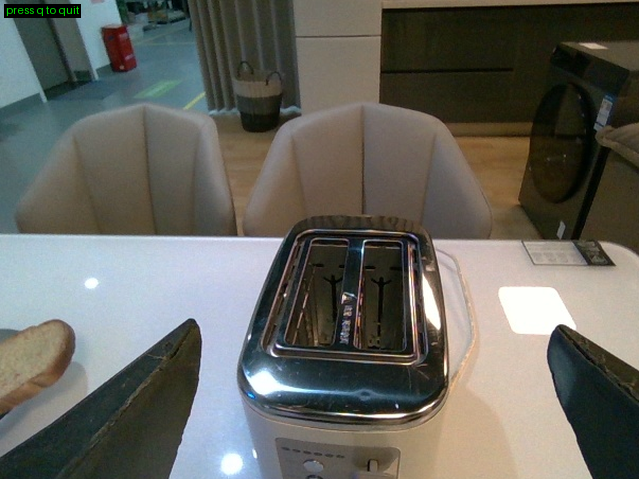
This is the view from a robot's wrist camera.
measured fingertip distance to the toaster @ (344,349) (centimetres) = 21
